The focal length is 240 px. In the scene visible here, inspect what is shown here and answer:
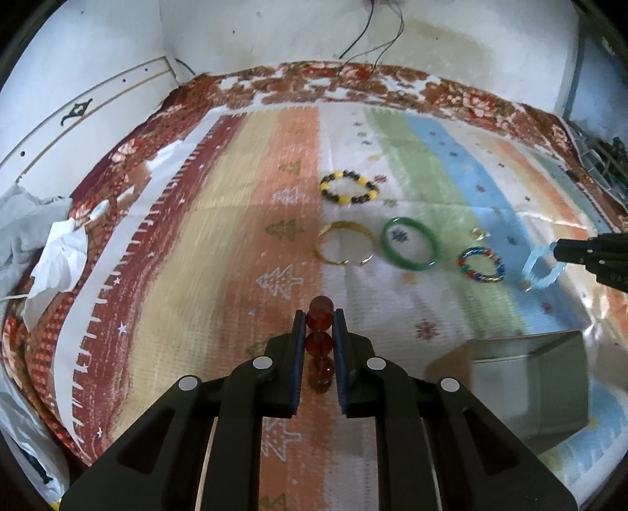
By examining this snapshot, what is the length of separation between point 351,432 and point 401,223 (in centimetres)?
23.4

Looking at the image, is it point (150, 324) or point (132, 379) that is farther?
point (150, 324)

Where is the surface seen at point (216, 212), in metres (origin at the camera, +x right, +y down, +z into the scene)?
(-0.133, -0.061, 0.293)

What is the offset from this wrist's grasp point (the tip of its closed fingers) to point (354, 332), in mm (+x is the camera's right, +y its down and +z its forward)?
(31, 27, 66)

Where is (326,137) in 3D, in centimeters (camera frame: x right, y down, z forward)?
(1.6, -23.5, 42.6)

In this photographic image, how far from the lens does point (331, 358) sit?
4.51 inches

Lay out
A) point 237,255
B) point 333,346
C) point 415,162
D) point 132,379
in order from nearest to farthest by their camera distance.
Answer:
point 333,346 → point 132,379 → point 237,255 → point 415,162

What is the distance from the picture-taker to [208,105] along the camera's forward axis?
59.7cm

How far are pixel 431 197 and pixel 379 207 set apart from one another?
9.3 centimetres

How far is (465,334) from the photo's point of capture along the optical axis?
0.191 metres

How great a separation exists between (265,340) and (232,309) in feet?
0.143

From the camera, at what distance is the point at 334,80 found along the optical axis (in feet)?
2.338

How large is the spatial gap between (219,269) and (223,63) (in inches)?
43.35

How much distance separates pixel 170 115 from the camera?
57.2cm

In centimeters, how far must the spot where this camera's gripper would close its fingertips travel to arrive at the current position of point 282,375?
5.6

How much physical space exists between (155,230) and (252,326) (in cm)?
20.6

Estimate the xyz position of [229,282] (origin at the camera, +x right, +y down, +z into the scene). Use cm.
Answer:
(-8.7, 2.2, 22.3)

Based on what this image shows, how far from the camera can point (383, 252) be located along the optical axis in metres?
0.253

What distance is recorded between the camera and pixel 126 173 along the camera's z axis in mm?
372

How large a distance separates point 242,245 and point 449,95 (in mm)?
968

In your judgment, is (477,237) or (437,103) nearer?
(477,237)

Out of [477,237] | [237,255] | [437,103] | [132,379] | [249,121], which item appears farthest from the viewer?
[437,103]

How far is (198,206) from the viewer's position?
0.994 ft

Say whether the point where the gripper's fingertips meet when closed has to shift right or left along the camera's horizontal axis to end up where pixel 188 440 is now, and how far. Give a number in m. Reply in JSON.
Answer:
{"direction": "left", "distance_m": 0.035}

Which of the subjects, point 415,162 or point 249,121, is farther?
point 249,121

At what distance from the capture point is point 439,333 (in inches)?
7.63

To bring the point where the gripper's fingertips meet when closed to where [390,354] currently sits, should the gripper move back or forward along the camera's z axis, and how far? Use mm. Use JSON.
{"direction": "forward", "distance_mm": 53}
